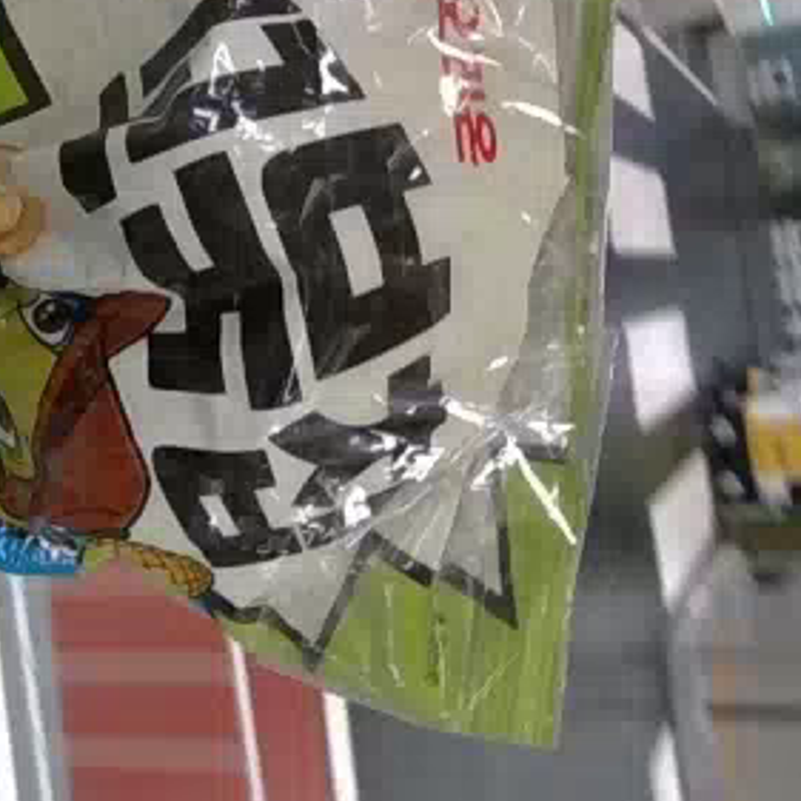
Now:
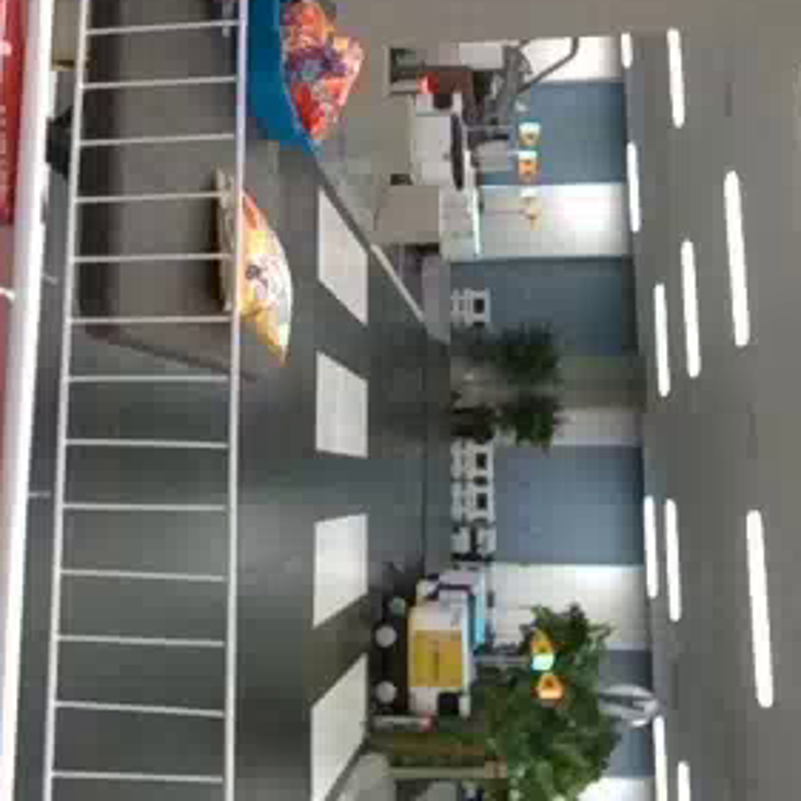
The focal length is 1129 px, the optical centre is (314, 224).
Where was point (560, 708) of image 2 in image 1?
out of view
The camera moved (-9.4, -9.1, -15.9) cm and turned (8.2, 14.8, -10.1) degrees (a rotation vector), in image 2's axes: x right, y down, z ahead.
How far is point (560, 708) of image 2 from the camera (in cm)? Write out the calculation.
In image 1: out of view, so can't triangulate
Depth ≈ 746.2 cm
